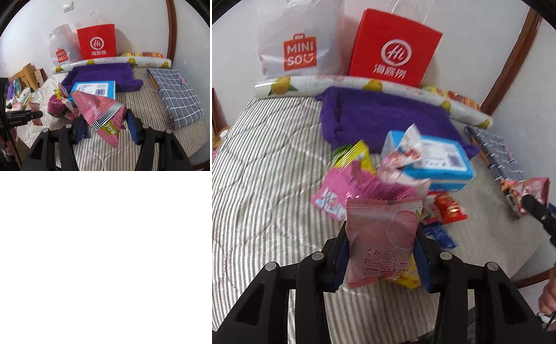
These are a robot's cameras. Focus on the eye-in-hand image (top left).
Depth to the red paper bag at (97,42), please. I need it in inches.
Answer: 17.9
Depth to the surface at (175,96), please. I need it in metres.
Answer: 0.232
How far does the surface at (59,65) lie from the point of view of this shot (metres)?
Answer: 0.524
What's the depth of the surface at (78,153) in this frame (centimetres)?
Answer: 16.1
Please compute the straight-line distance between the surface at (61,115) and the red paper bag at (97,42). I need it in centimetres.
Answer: 43.5
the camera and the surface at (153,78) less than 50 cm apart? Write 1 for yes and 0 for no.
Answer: 1
